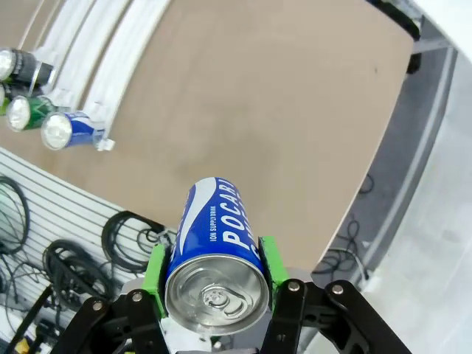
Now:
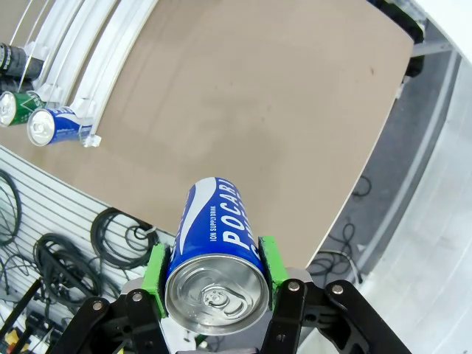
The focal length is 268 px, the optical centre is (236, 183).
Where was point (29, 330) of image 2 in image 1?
[40, 338]
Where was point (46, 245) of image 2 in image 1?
[56, 251]
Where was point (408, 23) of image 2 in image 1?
[404, 21]
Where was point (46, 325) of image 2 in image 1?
[57, 332]
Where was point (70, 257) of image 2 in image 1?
[81, 262]
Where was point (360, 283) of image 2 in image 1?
[366, 279]
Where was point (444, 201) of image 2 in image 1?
[446, 195]
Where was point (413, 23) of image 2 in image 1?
[408, 20]
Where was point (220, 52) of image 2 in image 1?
[231, 55]
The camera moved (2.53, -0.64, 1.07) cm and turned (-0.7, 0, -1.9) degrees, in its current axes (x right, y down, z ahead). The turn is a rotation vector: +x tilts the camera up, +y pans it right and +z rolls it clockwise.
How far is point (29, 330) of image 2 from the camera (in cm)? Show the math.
Same point in image 1: (40, 338)
Lens distortion: too large to triangulate
Depth: about 59.4 cm
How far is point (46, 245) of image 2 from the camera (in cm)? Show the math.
Same point in image 1: (56, 251)
Lens distortion: too large to triangulate
Depth: about 61.0 cm
